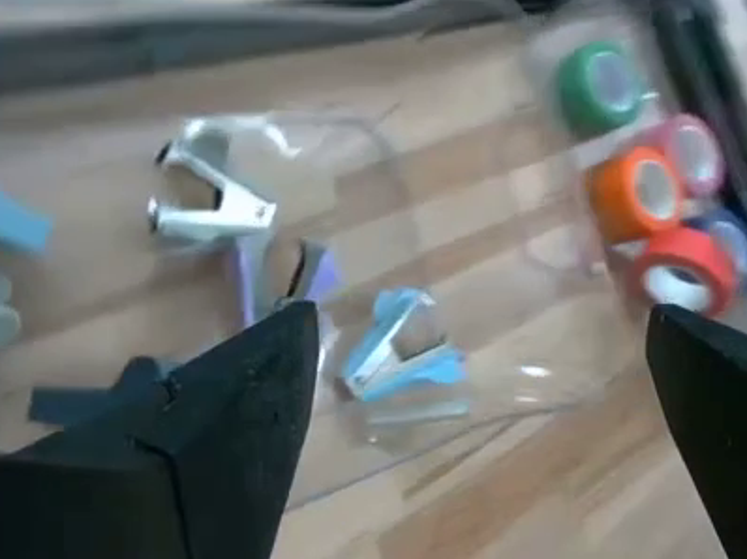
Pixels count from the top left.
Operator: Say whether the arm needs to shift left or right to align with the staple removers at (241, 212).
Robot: Left.
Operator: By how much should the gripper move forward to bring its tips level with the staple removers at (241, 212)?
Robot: 15.7 centimeters.
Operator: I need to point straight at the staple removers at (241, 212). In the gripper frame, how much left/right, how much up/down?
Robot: 9.3 centimeters to the left; 2.7 centimeters down.
